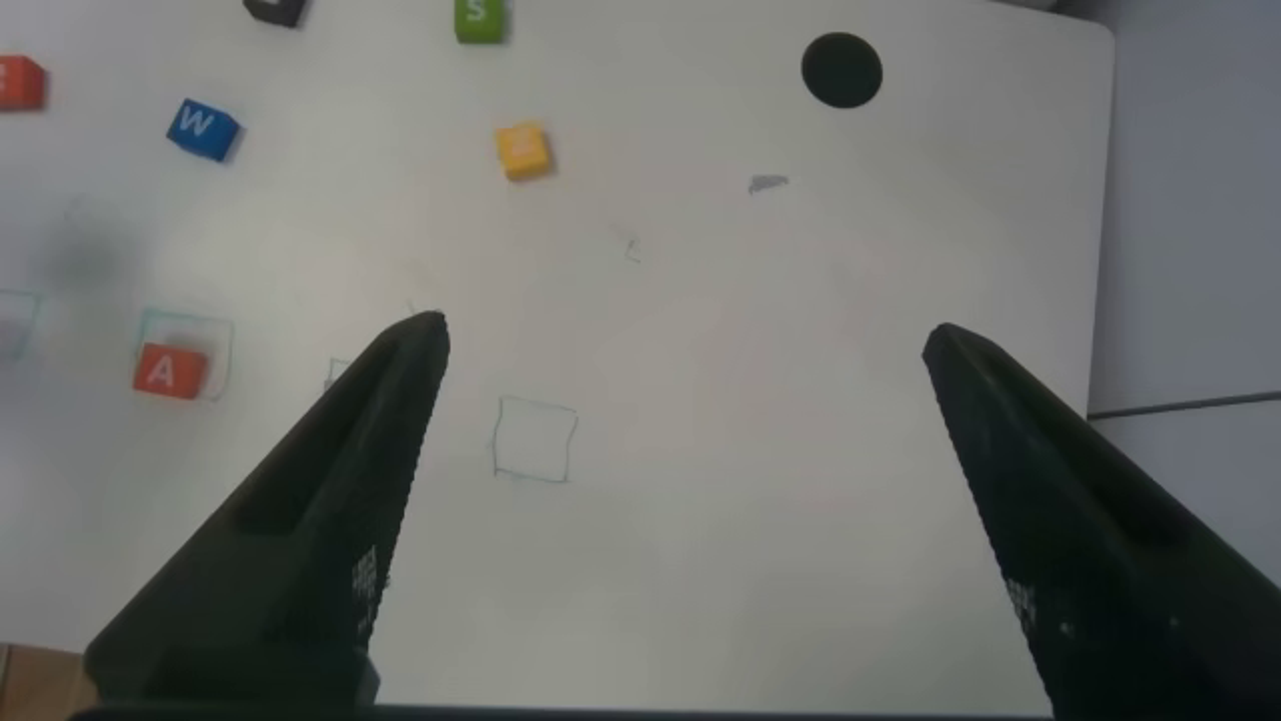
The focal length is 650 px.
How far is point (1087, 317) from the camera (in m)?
0.446
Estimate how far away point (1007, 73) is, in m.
0.469
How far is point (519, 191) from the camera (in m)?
0.436
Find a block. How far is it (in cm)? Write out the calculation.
Location: (203, 131)
Opposite edges: (193, 153), (215, 108)
Size in the image = √((215 - 193)² + (153 - 108)²) = 50 px
Physical size ≈ 3.2 cm
Distance = focal length × physical size / size in the image = 650 × 3.2 / 50 = 41.6 cm
